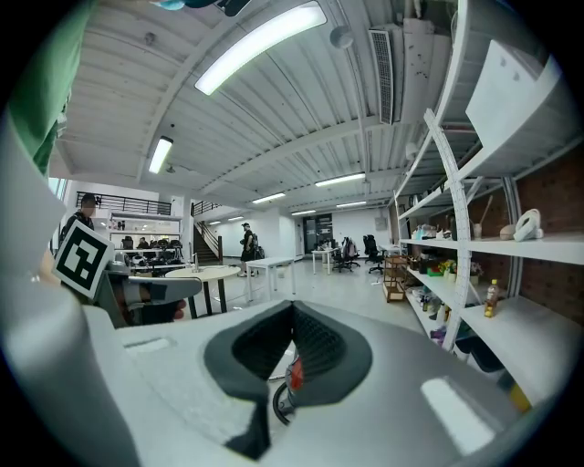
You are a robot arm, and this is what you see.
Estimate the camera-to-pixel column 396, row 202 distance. 2.24 m.
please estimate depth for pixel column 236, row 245 5.87 m.
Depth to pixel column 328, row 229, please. 5.51 m.
